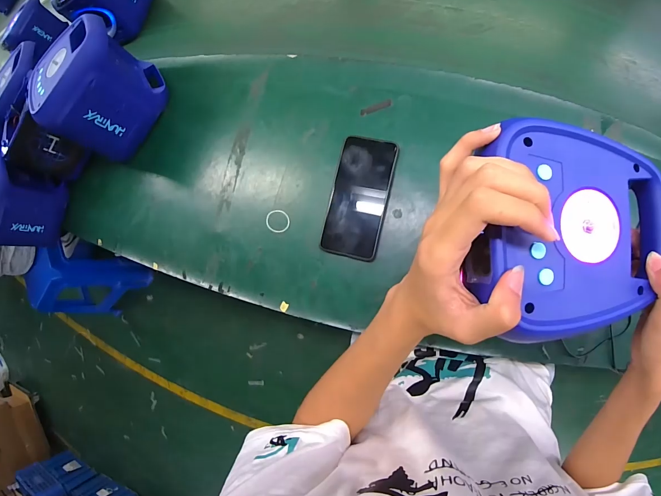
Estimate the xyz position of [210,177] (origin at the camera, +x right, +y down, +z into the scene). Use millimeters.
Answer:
(-203, -112, 537)

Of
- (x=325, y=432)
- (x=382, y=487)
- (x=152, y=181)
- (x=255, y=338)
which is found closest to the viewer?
(x=382, y=487)

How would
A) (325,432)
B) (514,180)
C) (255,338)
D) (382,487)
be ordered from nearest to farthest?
(514,180)
(382,487)
(325,432)
(255,338)

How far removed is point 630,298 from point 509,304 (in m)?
0.112

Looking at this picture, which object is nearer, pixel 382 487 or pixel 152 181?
pixel 382 487

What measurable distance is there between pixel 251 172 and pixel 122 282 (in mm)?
1206

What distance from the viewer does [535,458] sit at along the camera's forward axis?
0.290m

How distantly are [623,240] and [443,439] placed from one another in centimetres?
29.8

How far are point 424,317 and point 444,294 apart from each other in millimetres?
37

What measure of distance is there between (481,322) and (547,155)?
4.78 inches

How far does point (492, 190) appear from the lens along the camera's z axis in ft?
0.548

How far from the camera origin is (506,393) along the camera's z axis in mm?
448

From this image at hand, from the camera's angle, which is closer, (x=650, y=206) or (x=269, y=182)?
(x=650, y=206)

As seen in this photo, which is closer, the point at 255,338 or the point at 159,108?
the point at 159,108

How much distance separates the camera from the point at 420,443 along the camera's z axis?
332 mm

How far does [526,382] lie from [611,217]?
15.78 inches

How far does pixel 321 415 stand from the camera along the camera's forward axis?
37.4 cm

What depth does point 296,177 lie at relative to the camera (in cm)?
49.9

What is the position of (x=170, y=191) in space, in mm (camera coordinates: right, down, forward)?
(-291, -95, 563)

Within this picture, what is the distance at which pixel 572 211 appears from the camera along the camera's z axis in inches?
7.56

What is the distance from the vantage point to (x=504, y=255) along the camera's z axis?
193 millimetres

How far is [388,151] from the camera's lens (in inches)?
17.74

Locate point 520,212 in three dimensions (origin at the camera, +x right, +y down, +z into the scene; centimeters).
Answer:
(10.0, -1.9, 16.2)
